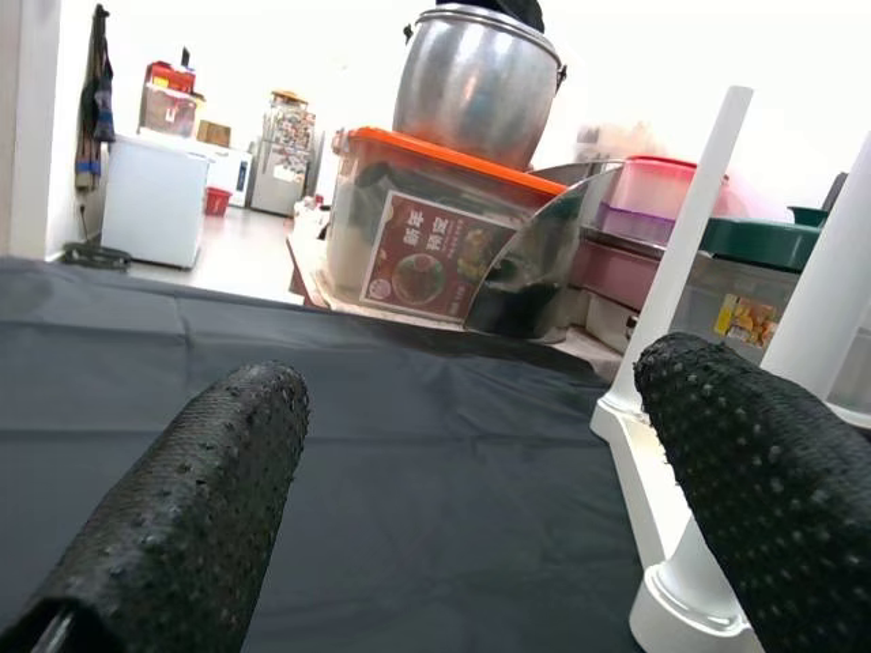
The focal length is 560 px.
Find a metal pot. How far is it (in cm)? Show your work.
Pixel: (477, 76)
Edges: (406, 59), (550, 104)
Span in pixels = sqrt((550 - 406)^2 + (104 - 59)^2) = 151 px
True span ≈ 27.4 cm
Distance = focal length * true span / span in pixels = 560 * 27.4 / 151 = 101.6 cm
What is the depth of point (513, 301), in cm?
102.3
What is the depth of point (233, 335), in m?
0.637
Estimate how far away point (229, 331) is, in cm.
64.9
